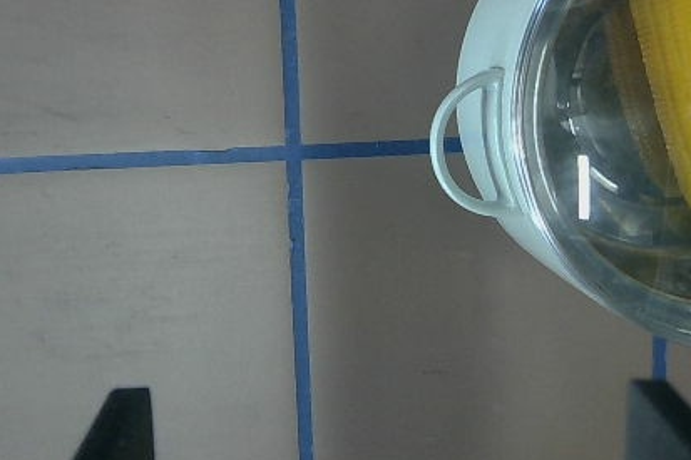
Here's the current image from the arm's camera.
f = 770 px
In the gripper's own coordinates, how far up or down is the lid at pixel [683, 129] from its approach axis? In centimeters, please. Shift 2.7 centimeters up.
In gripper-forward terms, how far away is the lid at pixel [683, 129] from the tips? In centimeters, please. 26.0 centimeters ahead.
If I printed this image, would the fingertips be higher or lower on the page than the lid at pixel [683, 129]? In the image, the fingertips appear lower than the lid at pixel [683, 129].
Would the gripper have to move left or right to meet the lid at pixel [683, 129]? Right for the lid at pixel [683, 129].
